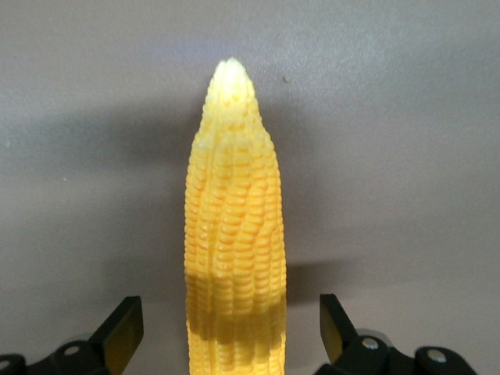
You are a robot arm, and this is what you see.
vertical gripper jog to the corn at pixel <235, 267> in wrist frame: Up: 1.2 inches.
